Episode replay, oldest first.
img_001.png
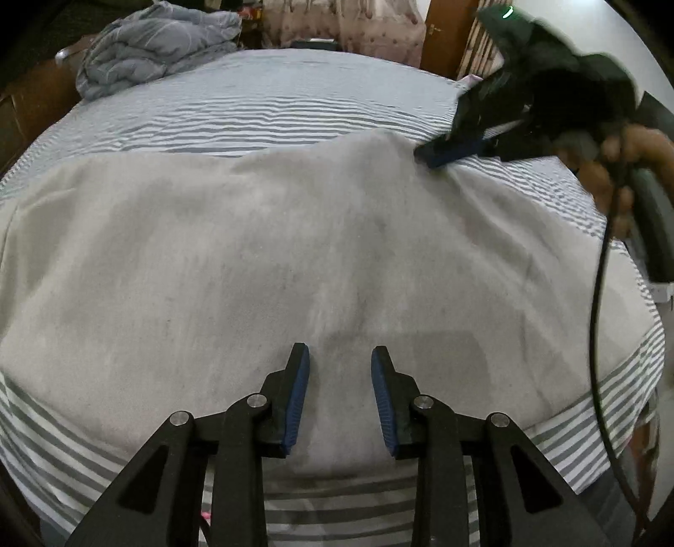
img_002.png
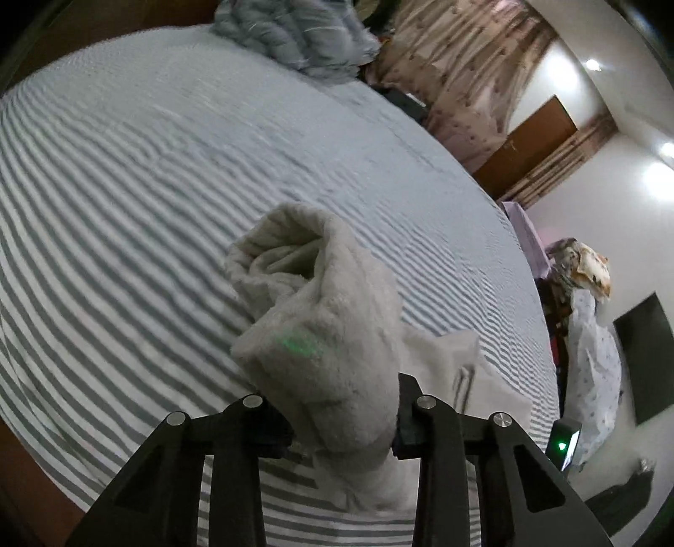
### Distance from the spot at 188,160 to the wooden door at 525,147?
385.7 centimetres

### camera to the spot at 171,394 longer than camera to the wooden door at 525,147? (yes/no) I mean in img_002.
no

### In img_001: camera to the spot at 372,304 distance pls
13.8 centimetres

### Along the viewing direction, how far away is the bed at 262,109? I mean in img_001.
32.6 centimetres

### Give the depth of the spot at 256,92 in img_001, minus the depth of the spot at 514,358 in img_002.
-10.6 centimetres

